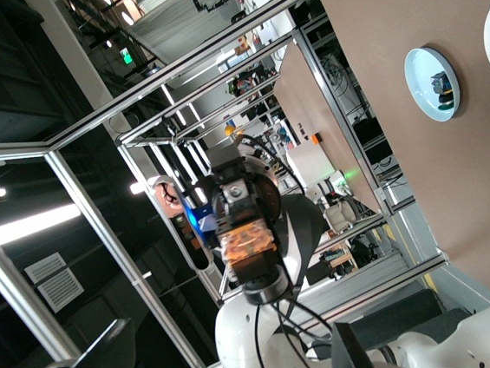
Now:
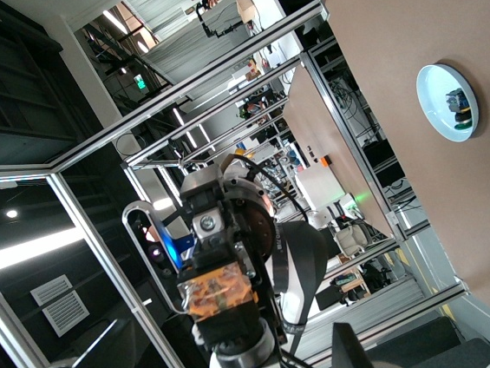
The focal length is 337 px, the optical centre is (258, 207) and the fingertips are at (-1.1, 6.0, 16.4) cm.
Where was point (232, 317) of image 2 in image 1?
[258, 260]
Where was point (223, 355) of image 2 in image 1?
[249, 290]
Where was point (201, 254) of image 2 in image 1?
[233, 214]
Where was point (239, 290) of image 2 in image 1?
[263, 240]
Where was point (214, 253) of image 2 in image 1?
[244, 212]
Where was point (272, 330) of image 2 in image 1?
[286, 273]
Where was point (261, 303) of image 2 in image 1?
[277, 253]
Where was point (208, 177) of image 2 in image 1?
[231, 154]
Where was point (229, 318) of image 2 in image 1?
[255, 261]
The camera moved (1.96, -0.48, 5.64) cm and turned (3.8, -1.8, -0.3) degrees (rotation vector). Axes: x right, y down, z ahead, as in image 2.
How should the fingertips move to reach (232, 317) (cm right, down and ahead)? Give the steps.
In image 1: (258, 260)
Lens distortion: small
Without the rotation = (258, 260) rotated by (-3.8, 1.8, 0.3) degrees = (268, 283)
Shift in x = 268 - 232 = 36 px
Pixels from centre = 268 - 258 = 10 px
Depth = (focal length * move right - pixels from centre * move ahead) / shift = (337 * 1.96 - 10 * 5.64) / 36 = (660.52 - 56.4) / 36 = 604.12 / 36 = 16.8 cm
Right of the camera = (x - centre x) * depth / focal length = (232 - 258) * 16.8 / 337 = -1.3 cm
Down from the camera = (y - centre y) * depth / focal length = (317 - 207) * 16.8 / 337 = 5.5 cm
Offset = (right, down, depth) - fingertips = (-1.3, 5.5, 16.8) - (-1.1, 6.0, 16.4) = (-0.2, -0.5, 0.4) cm
Between the fingers? yes
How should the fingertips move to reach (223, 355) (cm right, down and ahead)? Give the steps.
In image 1: (249, 290)
Lens distortion: small
Without the rotation = (249, 290) rotated by (-3.8, 1.8, 0.3) degrees = (259, 314)
Shift in y = 314 - 355 = -41 px
Pixels from centre = 314 - 207 = 107 px
Depth = (focal length * move down - pixels from centre * move ahead) / shift = (337 * (-0.48) - 107 * 5.64) / (-41) = (-161.76 - 603.48) / (-41) = -765.24 / (-41) = 18.7 cm
Right of the camera = (x - centre x) * depth / focal length = (223 - 258) * 18.7 / 337 = -1.9 cm
Down from the camera = (y - centre y) * depth / focal length = (355 - 207) * 18.7 / 337 = 8.2 cm
Offset = (right, down, depth) - fingertips = (-1.9, 8.2, 18.7) - (-1.1, 6.0, 16.4) = (-0.8, 2.2, 2.3) cm
Between the fingers? no
